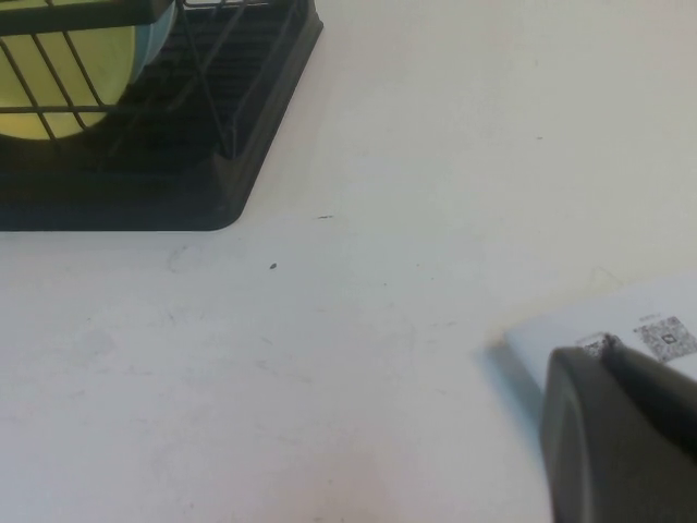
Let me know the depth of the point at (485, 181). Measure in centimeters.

37.4cm

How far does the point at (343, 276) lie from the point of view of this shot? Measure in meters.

0.331m

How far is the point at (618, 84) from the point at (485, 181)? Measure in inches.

5.3in

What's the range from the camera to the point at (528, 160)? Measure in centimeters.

38.3cm

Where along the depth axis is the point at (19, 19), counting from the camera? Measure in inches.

12.3in

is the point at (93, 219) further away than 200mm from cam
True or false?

true

